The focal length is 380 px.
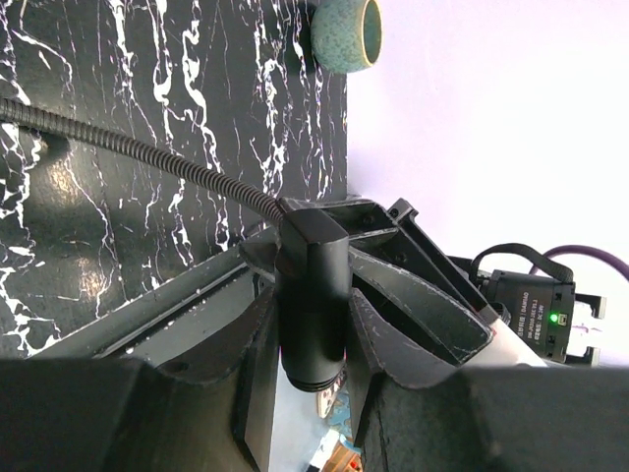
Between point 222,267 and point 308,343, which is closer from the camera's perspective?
point 308,343

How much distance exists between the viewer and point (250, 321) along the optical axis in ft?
0.33

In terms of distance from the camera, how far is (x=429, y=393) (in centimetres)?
4.5

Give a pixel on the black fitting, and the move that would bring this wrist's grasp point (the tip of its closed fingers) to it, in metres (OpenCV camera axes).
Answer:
[312,305], offset (0.001, 0.001, -0.030)

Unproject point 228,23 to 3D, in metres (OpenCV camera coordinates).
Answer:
(-0.094, -0.233, 0.409)

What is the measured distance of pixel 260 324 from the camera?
0.10m

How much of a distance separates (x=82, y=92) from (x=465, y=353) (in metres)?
0.31

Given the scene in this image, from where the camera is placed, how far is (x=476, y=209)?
29.30 inches

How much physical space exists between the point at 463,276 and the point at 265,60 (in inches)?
15.21

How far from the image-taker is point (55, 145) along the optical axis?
0.888 feet

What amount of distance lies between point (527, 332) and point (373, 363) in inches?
8.67

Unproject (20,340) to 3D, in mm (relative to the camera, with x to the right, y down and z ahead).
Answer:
(-209, 71, 267)

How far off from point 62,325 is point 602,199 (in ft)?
2.54

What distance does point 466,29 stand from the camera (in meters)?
0.64

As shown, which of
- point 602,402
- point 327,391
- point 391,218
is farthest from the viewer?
point 327,391

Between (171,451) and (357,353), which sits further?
(357,353)

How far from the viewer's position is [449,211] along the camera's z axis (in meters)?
0.77

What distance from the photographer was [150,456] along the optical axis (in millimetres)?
37
